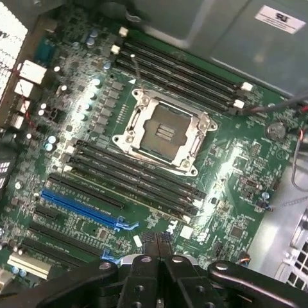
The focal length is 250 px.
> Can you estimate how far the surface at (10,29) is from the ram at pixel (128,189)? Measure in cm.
19.1
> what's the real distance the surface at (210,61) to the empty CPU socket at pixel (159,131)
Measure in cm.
9.5
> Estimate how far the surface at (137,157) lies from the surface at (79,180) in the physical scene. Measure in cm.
7.1
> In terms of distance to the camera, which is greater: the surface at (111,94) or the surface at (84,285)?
surface at (111,94)
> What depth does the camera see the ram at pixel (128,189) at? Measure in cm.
28.4
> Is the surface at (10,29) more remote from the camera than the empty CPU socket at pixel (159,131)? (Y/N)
N
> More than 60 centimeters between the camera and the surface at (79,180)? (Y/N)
N
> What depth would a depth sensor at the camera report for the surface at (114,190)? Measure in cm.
28.5
